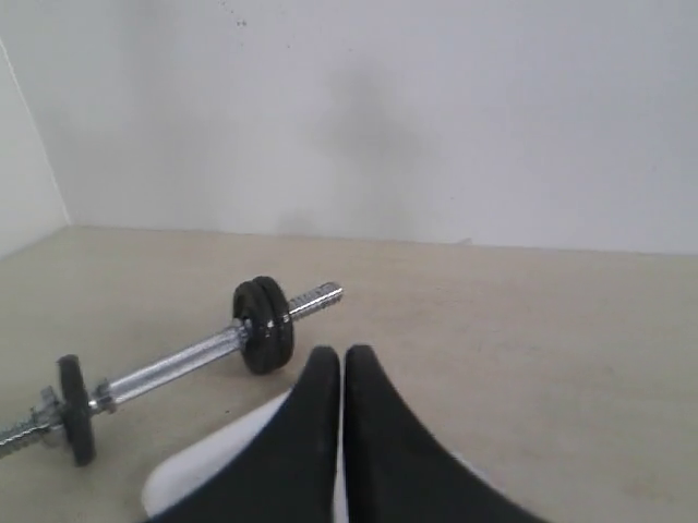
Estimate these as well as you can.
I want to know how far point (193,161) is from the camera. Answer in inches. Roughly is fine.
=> 35 in
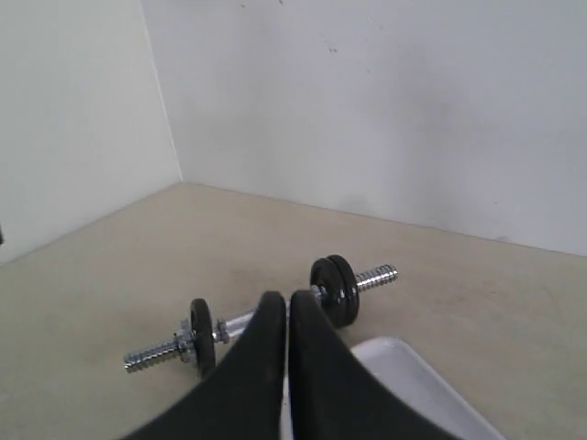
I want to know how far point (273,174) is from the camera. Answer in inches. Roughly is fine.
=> 40 in
